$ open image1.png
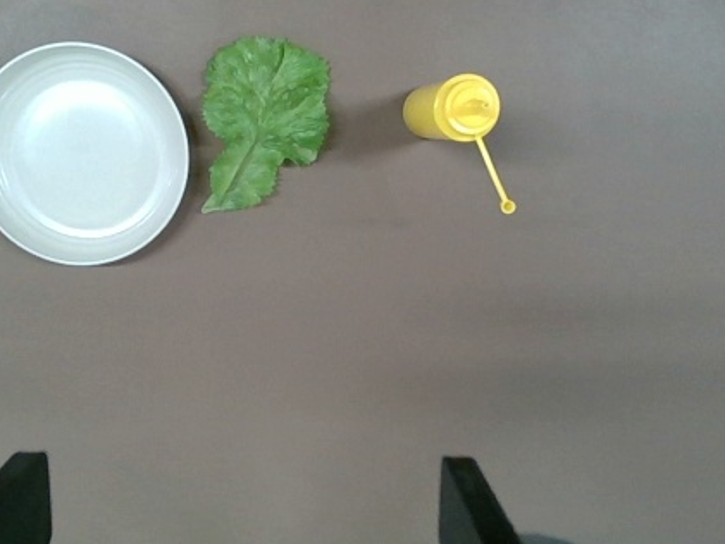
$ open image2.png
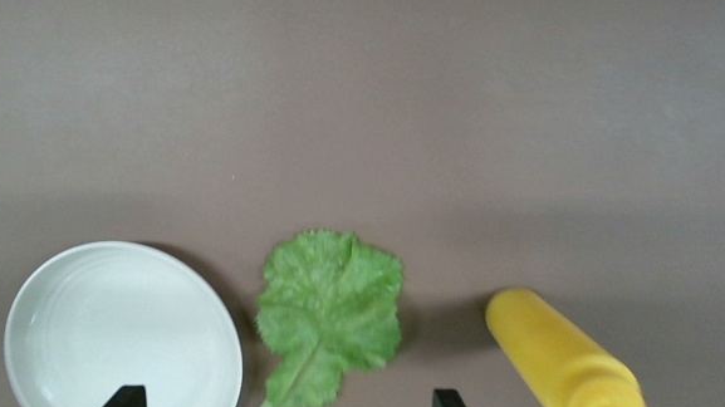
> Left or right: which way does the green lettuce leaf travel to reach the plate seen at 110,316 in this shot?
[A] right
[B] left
B
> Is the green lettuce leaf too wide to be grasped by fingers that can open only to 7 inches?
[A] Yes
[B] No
B
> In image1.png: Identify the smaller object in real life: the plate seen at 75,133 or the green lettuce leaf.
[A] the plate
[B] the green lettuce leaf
B
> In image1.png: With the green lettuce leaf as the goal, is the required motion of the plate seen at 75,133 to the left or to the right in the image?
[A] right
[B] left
A
